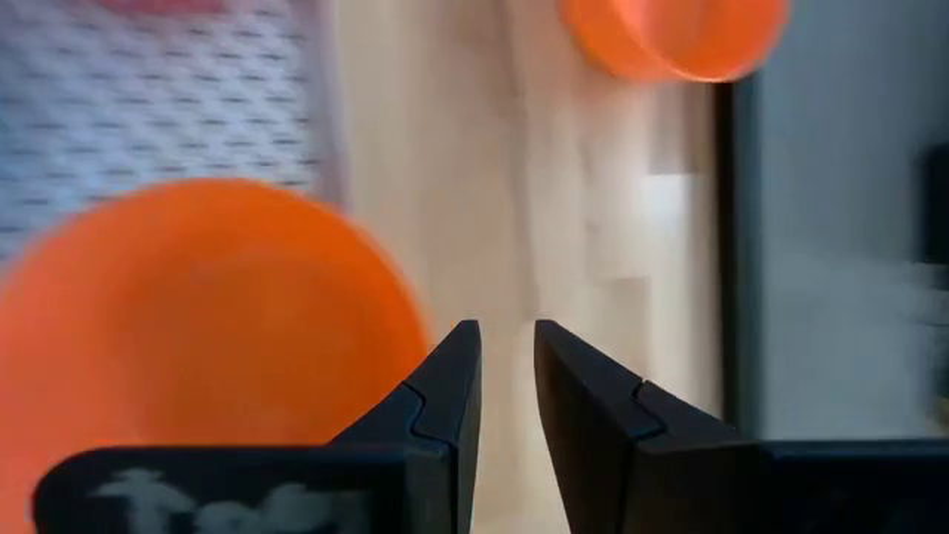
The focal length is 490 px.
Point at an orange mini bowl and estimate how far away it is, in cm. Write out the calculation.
Position in the image: (703, 34)
Opposite edges: (577, 40), (777, 40)
Apparent size = 777 - 577 = 200 px
True size ≈ 9.6 cm
Distance from the camera = focal length * true size / apparent size = 490 * 9.6 / 200 = 23.5 cm
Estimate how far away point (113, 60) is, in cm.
16.4
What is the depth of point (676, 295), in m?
0.282
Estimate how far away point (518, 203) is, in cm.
23.5
